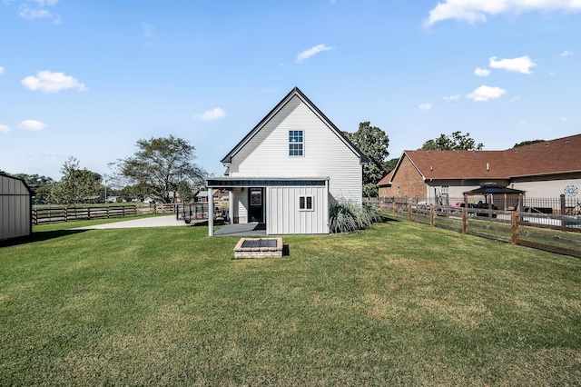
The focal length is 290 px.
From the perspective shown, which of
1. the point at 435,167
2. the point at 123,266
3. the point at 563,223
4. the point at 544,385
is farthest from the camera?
the point at 435,167

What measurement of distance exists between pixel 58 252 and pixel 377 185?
137ft

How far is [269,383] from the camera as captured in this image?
353cm

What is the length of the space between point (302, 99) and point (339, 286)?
14072mm

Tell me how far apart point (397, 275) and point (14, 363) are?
7.66 metres

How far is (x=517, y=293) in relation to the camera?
6.36 meters

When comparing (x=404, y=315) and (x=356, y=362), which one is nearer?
(x=356, y=362)

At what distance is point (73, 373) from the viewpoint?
12.4ft

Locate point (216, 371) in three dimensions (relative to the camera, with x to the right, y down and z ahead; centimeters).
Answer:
(-98, 235, 377)

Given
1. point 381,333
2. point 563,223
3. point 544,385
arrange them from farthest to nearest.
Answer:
point 563,223, point 381,333, point 544,385

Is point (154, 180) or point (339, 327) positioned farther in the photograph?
point (154, 180)

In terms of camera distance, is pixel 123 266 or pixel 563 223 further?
pixel 563 223

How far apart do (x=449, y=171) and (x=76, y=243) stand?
32.5 meters

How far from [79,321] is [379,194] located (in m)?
43.6

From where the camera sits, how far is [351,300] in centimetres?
605

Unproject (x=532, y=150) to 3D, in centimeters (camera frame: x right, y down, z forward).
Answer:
(2470, -440, 2911)

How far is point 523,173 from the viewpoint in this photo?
2675 cm

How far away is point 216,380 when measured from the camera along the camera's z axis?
3600mm

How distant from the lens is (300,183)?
1441 cm

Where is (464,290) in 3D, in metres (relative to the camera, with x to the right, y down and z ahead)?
(4.03, 2.24, 6.61)

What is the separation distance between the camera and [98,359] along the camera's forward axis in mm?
4074

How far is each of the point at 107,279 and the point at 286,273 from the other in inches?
186

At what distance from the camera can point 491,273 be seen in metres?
7.79
